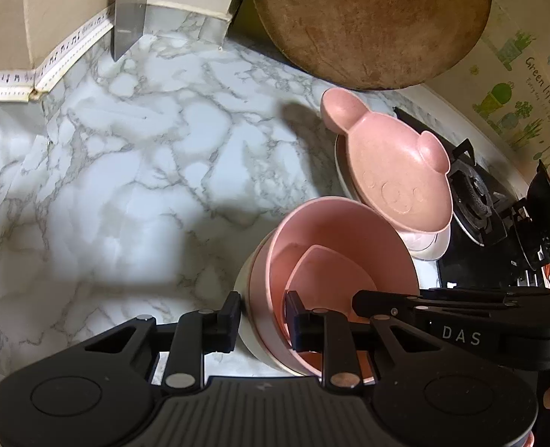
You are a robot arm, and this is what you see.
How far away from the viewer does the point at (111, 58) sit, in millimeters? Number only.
282
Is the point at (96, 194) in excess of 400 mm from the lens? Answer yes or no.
No
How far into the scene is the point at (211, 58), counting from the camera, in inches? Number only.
14.1
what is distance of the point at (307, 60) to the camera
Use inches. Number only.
16.0
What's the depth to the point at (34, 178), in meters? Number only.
0.187
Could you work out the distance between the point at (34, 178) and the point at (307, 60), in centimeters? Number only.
42.0
